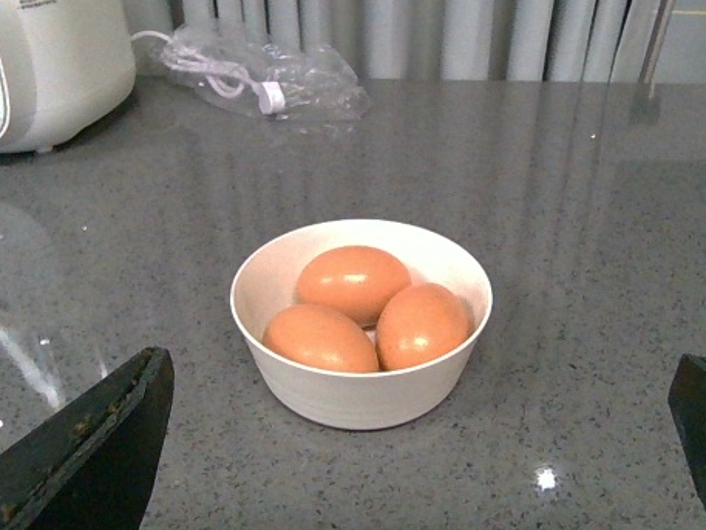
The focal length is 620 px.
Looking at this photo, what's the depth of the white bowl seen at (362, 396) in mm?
~247mm
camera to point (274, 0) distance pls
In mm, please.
~664mm
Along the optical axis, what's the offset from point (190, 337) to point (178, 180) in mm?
~157mm
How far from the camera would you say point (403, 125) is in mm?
~584mm
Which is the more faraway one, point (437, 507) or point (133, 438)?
Point (437, 507)
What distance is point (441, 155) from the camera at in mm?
~525mm
